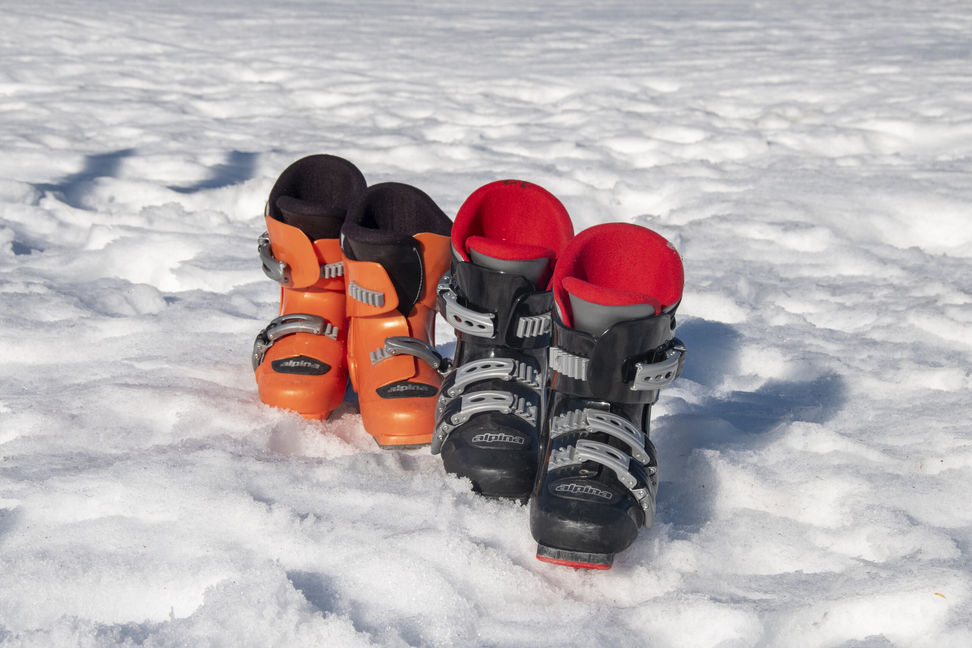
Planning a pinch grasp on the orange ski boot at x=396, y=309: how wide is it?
around 0.088 meters
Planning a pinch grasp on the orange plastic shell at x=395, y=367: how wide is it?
around 0.084 meters
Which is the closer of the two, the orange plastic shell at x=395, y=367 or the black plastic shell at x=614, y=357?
the black plastic shell
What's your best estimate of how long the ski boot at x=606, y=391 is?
around 0.290 meters
